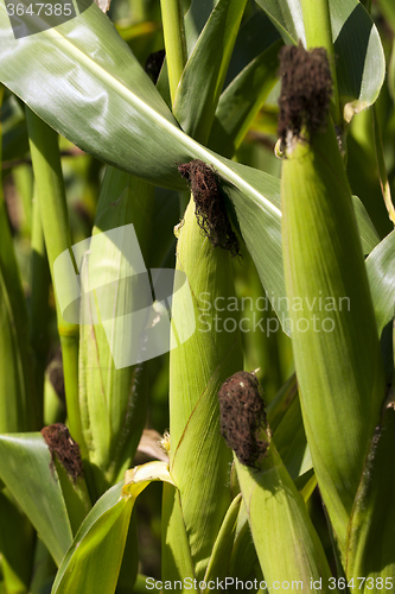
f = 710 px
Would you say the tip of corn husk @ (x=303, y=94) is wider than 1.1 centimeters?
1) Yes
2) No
1

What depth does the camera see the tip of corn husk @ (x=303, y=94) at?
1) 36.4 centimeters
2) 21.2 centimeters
1

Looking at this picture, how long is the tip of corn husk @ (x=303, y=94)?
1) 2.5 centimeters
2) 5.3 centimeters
2

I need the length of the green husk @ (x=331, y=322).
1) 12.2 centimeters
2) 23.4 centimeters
2

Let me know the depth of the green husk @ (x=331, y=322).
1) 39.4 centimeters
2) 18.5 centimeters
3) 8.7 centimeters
1

